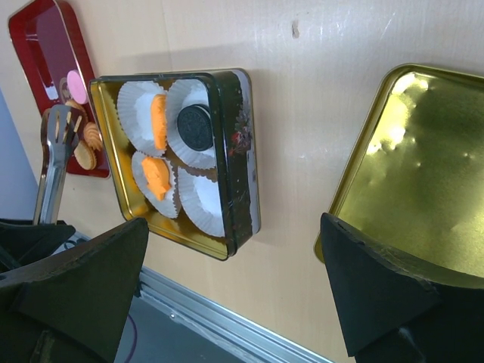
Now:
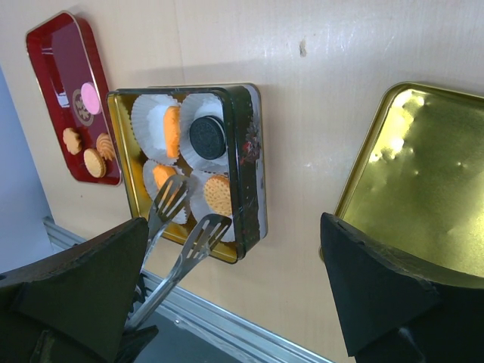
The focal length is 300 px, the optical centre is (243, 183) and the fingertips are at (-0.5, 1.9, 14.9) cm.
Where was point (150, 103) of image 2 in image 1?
[136, 92]
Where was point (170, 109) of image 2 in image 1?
[156, 97]
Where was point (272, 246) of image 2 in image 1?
[265, 241]
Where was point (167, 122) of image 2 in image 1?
[154, 112]
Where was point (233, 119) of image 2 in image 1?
[219, 108]
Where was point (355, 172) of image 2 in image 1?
[352, 164]
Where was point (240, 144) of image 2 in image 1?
[229, 134]
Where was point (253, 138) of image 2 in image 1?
[243, 127]
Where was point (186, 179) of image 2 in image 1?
[175, 171]
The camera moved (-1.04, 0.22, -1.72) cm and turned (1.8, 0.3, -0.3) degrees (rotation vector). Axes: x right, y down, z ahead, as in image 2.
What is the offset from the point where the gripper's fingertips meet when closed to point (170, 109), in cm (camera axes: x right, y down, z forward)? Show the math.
Same point in image 1: (156, 97)
Lens distortion: small
With the camera's turn undone = (156, 97) rotated by (-1.8, -0.3, 0.3) degrees = (155, 107)
Shift in x = 155 - 170 = -15 px
Pixels from centre = 155 - 243 = -88 px
Depth = (focal length × move right - pixels from centre × move ahead) / shift = (300 × (-1.04) - (-88) × (-1.72)) / (-15) = (-312 - 151.36) / (-15) = -463.36 / (-15) = 30.9 cm
Right of the camera = (x - centre x) × depth / focal length = (170 - 243) × 30.9 / 300 = -7.5 cm
Down from the camera = (y - centre y) × depth / focal length = (109 - 183) × 30.9 / 300 = -7.6 cm
Offset = (right, down, depth) - fingertips = (-7.5, -7.6, 30.9) - (-0.5, 1.9, 14.9) = (-7.0, -9.5, 16.0) cm
Between the fingers? no
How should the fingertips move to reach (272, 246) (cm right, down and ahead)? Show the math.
Same point in image 1: (265, 241)
Lens distortion: small
With the camera's turn undone = (265, 241) rotated by (-1.8, -0.3, 0.3) degrees = (263, 251)
Shift in x = 263 - 272 = -9 px, too small to triangulate
Estimated depth ≈ 33.3 cm
Right of the camera = (x - centre x) × depth / focal length = (272 - 243) × 33.3 / 300 = 3.2 cm
Down from the camera = (y - centre y) × depth / focal length = (246 - 183) × 33.3 / 300 = 7.0 cm
Offset = (right, down, depth) - fingertips = (3.2, 7.0, 33.3) - (-0.5, 1.9, 14.9) = (3.7, 5.1, 18.4) cm
Between the fingers? no
